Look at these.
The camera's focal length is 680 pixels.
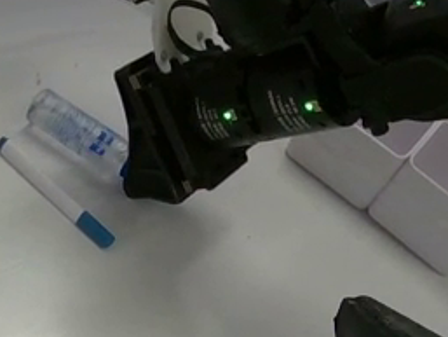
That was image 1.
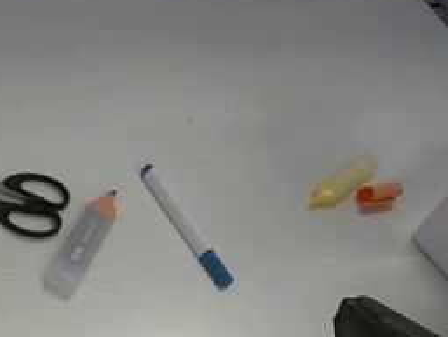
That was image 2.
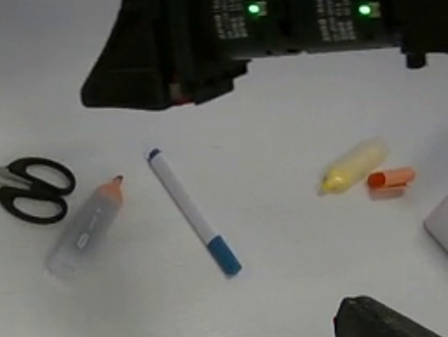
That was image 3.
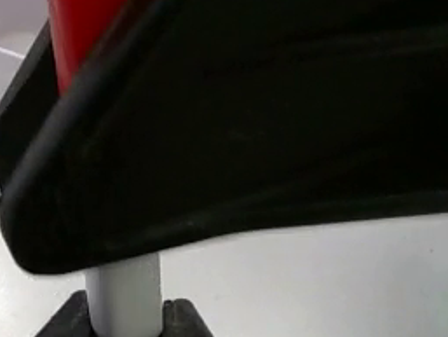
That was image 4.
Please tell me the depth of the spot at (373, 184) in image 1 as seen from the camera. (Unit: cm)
Around 59.6 cm
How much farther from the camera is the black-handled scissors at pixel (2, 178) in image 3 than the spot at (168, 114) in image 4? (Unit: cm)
40.8 cm
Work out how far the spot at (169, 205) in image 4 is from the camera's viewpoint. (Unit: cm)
Around 8.6 cm
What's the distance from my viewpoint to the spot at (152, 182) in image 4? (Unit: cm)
Around 8.3 cm
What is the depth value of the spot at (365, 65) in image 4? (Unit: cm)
Around 8.0 cm
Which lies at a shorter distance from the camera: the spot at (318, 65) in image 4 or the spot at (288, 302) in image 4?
The spot at (318, 65) in image 4
